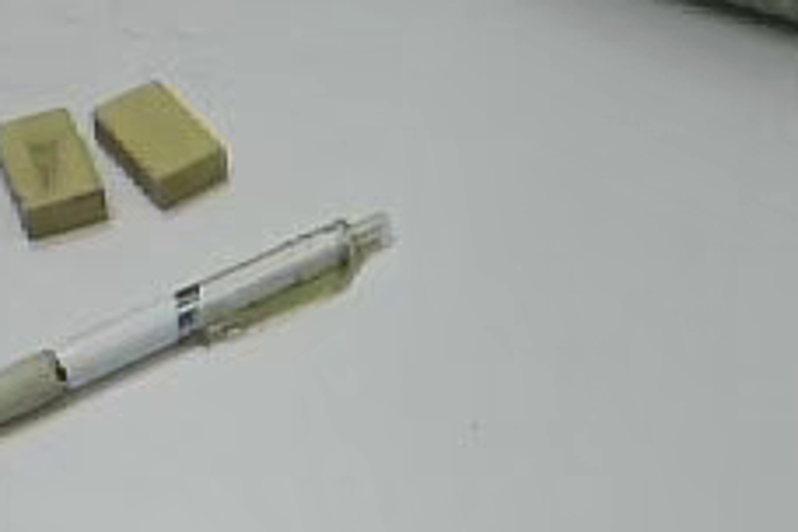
Q: What width must the gripper clear to close on the yellow-brown eraser at pixel [50, 176] (cm)? Format: JSON
A: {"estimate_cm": 2.2}
Q: What's the camera depth reading for the yellow-brown eraser at pixel [50, 176] (cm)? Format: JSON
A: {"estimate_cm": 43.9}
